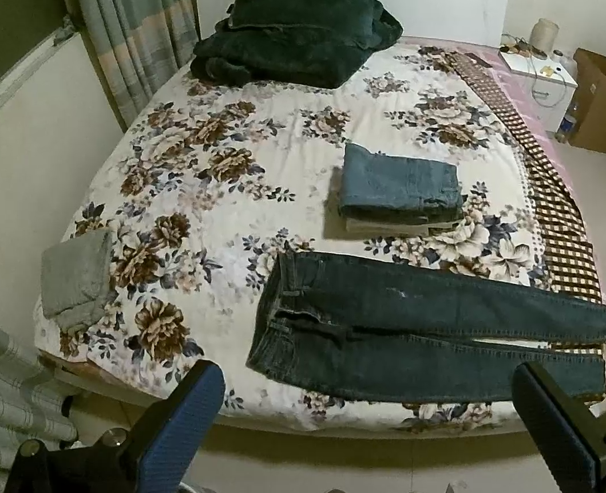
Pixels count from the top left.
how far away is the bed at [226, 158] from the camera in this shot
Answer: About 44.7 inches.
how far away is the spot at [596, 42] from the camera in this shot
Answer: About 54.1 inches.
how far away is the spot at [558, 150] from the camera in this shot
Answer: About 66.6 inches.
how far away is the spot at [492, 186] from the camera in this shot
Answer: About 36.7 inches.
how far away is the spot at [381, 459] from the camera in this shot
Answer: About 37.6 inches.
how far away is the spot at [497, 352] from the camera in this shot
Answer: About 26.8 inches.
